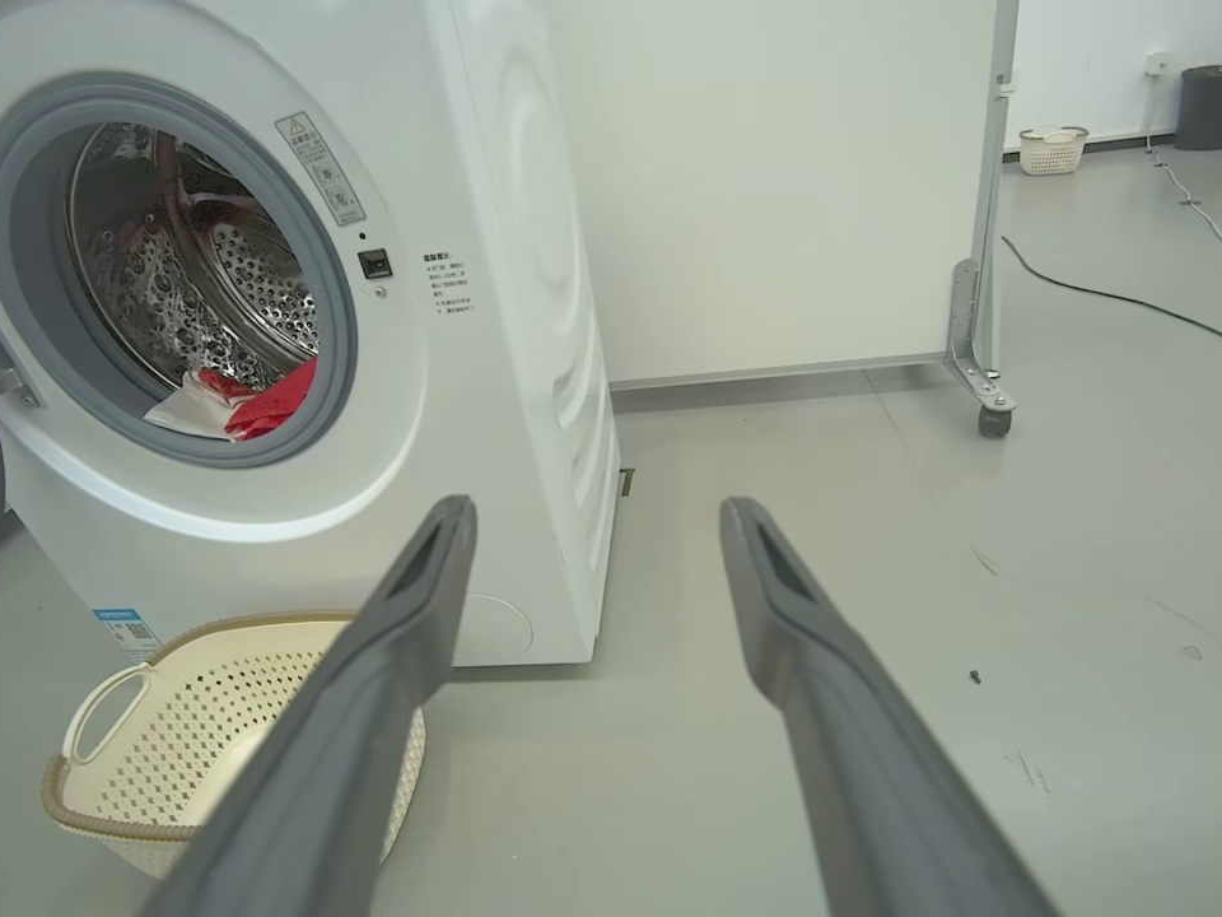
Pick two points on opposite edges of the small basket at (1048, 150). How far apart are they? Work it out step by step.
Real size ≈ 22.3 cm
Edge pixels: (1020, 149), (1083, 152)
Apparent size = sqrt((1083 - 1020)^2 + (152 - 149)^2) = 63 px
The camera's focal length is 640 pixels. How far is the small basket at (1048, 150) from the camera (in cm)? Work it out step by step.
Depth = focal length * real size / apparent size = 640 * 22.3 / 63 = 226.5 cm
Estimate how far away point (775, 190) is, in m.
0.95
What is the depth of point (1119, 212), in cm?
177.9
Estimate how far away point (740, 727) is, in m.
0.63
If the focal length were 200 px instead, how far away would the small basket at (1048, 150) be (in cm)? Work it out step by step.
Depth = focal length * real size / apparent size = 200 * 22.3 / 63 = 70.8 cm
